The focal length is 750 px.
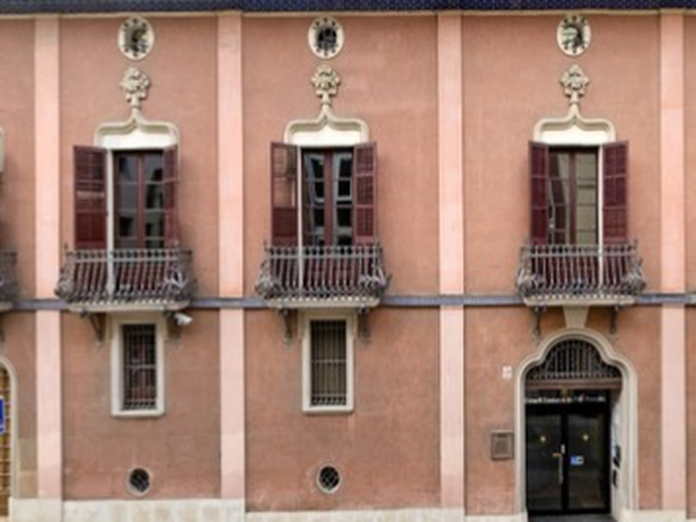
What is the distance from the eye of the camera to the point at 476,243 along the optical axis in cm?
1314

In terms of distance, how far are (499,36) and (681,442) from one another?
7968mm

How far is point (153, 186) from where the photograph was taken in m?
14.1

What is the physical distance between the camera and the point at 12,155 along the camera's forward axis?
1442cm

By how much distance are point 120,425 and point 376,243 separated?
561 centimetres

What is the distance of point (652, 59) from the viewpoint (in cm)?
1276

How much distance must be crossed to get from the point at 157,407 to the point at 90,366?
4.56 ft

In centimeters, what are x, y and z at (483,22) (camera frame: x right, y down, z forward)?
(245, -429, 1320)

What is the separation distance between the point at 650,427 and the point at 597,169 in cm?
473

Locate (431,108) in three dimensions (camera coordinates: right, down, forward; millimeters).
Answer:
(1513, -2735, 13311)

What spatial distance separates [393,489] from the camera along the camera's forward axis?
43.5 feet

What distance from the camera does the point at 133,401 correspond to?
14.2 m

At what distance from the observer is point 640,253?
41.6 ft

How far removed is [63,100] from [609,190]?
987cm

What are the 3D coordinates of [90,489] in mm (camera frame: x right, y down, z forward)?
(-4471, 4061, 14061)

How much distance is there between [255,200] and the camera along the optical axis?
13748 mm

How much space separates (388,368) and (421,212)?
2.85 m

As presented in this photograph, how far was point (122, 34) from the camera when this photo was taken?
46.4ft
